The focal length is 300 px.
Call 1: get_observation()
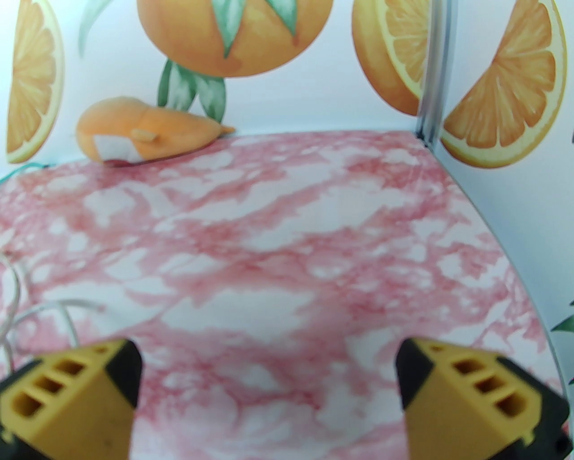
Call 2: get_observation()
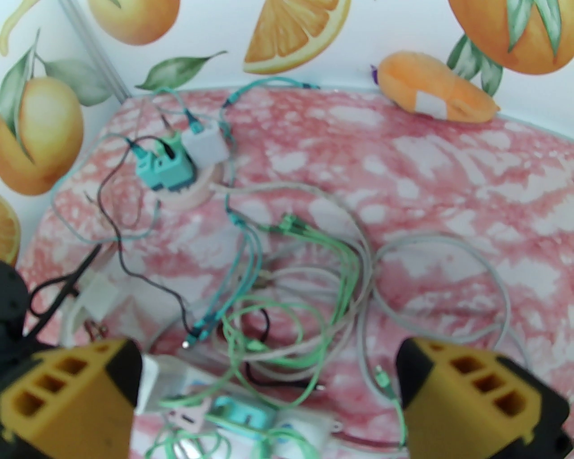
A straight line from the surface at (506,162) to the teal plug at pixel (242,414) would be 43.3 centimetres long.
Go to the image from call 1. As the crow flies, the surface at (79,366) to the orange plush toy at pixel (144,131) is 31.4 centimetres.
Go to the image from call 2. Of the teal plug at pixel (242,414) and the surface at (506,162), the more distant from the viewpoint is the surface at (506,162).
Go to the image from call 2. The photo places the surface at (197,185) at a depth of 38.4 centimetres.
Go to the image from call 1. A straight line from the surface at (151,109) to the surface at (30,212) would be 22.9 centimetres long.
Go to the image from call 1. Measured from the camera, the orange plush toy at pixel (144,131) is 32.8 centimetres away.
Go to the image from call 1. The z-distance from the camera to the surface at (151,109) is 34.2 centimetres.
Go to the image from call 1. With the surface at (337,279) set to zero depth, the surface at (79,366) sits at -16.1 centimetres.
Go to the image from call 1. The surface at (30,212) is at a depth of 31.4 centimetres.
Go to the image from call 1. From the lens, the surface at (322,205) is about 29.5 centimetres away.
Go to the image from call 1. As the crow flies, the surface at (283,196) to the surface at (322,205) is 4.2 centimetres.
